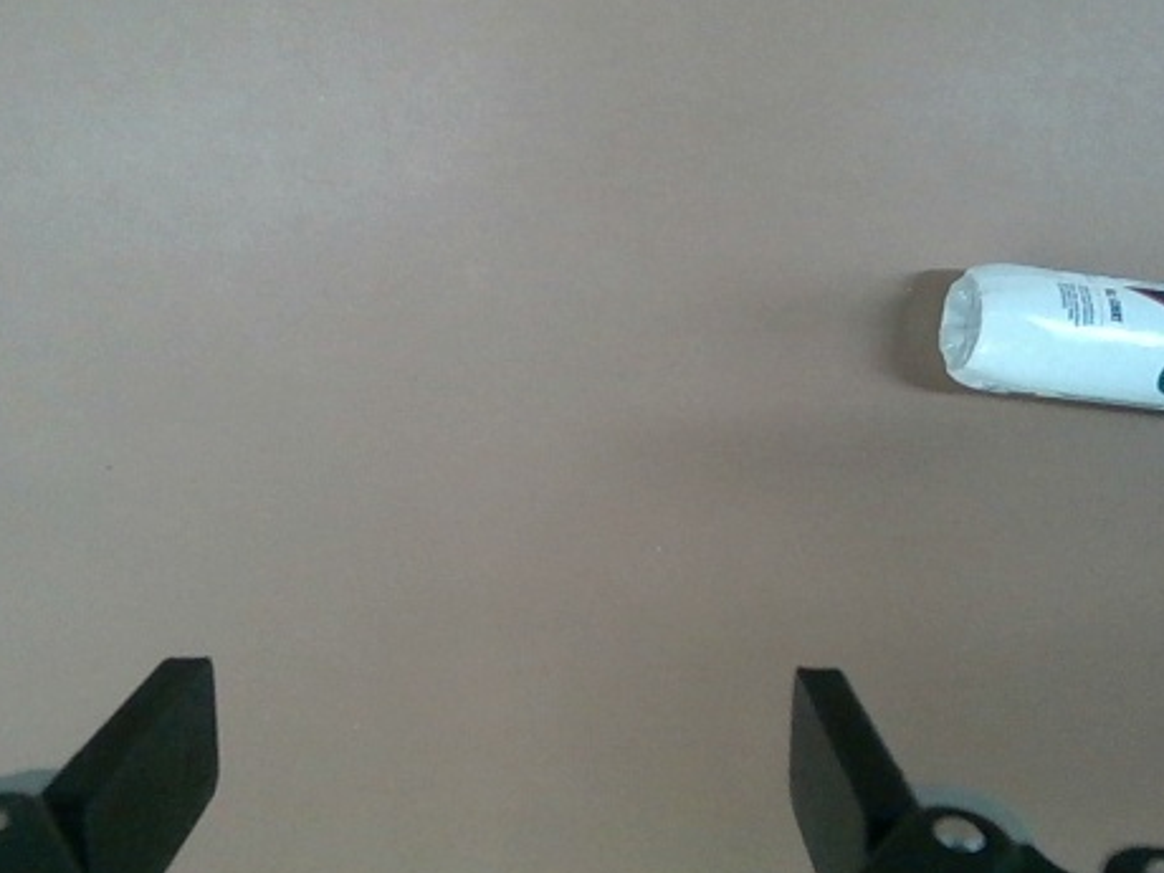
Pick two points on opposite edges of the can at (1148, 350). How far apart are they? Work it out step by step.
Physical size ≈ 6.8 cm
Endpoints: (1142, 408), (1156, 290)
Size in pixels = √((1156 - 1142)² + (408 - 290)²) = 119 px
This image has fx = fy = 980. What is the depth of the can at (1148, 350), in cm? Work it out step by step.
Distance = focal length · physical size / size in pixels = 980 · 6.8 / 119 = 56.0 cm
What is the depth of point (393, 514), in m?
0.637
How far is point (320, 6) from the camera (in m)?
0.591
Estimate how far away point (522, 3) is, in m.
0.590
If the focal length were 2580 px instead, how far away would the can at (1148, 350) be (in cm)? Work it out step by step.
Distance = focal length · physical size / size in pixels = 2580 · 6.8 / 119 = 147.4 cm
